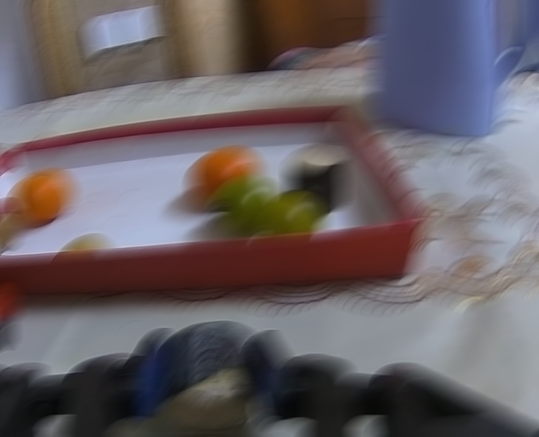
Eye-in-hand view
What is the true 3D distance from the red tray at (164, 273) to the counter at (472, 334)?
0.153 meters
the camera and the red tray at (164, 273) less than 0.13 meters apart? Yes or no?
No
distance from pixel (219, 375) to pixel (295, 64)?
1.174 meters
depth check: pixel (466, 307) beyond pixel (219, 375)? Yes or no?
Yes
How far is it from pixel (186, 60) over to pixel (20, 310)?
1.039 meters
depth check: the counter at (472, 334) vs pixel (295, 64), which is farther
Pixel (295, 64)
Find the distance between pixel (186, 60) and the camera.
1.108 meters
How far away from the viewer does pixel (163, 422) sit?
0.143 meters
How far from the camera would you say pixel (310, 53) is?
1.231 meters
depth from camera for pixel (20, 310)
0.202 meters
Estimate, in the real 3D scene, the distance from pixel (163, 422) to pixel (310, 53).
1.253 meters
